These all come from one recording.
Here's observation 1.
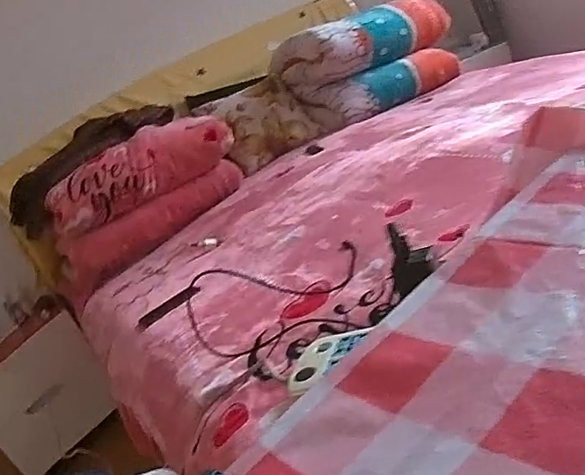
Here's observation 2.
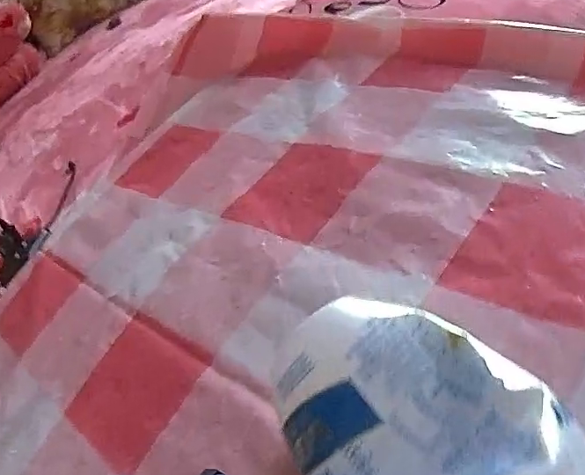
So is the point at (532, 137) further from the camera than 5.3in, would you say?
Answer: yes
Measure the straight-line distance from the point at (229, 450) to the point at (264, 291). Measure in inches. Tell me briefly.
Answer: Roughly 2.5in in a straight line.
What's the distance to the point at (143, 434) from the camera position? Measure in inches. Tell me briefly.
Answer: It's roughly 7.1in from the lens.
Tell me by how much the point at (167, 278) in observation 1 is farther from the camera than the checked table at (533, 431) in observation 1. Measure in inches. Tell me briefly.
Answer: The point at (167, 278) in observation 1 is farther by 42.0in.
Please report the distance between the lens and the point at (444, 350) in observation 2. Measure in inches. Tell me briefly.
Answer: Estimated at 5.2in.
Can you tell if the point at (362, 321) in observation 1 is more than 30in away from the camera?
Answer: no
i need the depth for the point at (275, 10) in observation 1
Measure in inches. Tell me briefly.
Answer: Somewhere near 99.2in.
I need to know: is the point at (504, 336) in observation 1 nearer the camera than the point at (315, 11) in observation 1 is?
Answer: yes
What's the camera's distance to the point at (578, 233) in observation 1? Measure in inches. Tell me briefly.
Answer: Approximately 13.2in.
